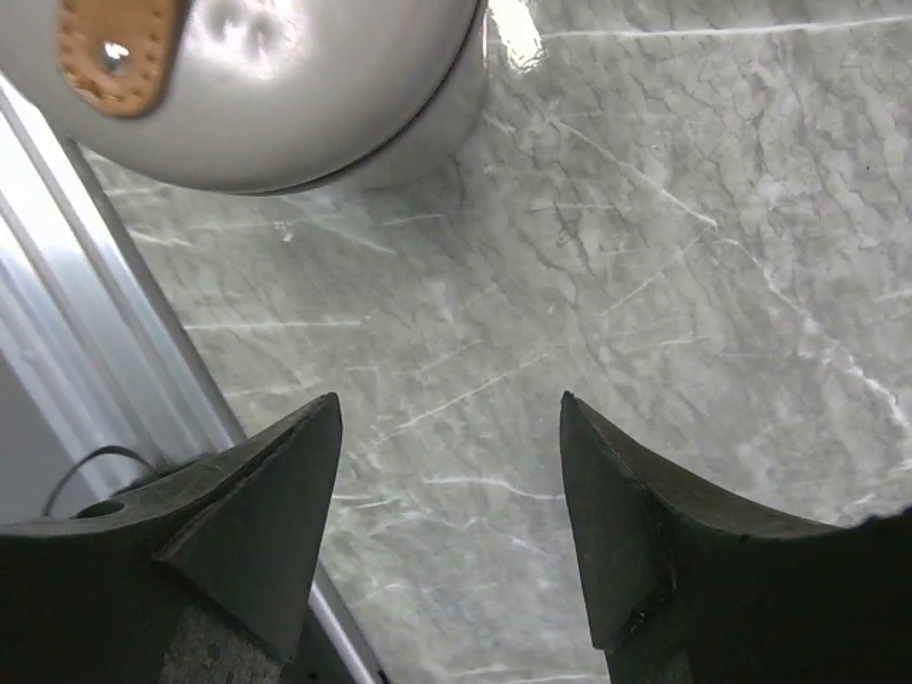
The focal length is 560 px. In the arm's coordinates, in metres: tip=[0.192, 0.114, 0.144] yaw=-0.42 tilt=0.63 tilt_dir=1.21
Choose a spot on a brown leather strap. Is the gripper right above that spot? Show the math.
Brown leather strap: pixel (116, 43)
Where the gripper would land: (470, 310)
Error right in the image ≈ -0.057 m
Error up in the image ≈ 0.082 m
Image right, in the arm's axes = (cos(yaw), sin(yaw)) = (cos(-0.42), sin(-0.42)) = (0.913, -0.408)
Image up, in the arm's axes = (-sin(yaw), cos(yaw)) = (0.408, 0.913)
Move = error right × image right + error up × image up = -0.057 × (0.913, -0.408) + 0.082 × (0.408, 0.913) = (-0.019, 0.098) m
Goal = tip + move = (0.192, 0.114) + (-0.019, 0.098) = (0.173, 0.212) m
Length of the move = √((-0.019)² + 0.098²) = 0.100 m
Lined up (within 0.02 m)? 0.100 ≥ 0.02, so no
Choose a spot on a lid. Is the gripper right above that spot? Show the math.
Lid: pixel (287, 89)
Where the gripper would land: (470, 310)
Error right in the image ≈ -0.028 m
Error up in the image ≈ 0.074 m
Image right, in the arm's axes = (cos(yaw), sin(yaw)) = (cos(-0.42), sin(-0.42)) = (0.913, -0.408)
Image up, in the arm's axes = (-sin(yaw), cos(yaw)) = (0.408, 0.913)
Move = error right × image right + error up × image up = -0.028 × (0.913, -0.408) + 0.074 × (0.408, 0.913) = (0.005, 0.079) m
Goal = tip + move = (0.192, 0.114) + (0.005, 0.079) = (0.197, 0.193) m
Length of the move = √(0.005² + 0.079²) = 0.079 m
Lined up (within 0.02 m)? 0.079 ≥ 0.02, so no
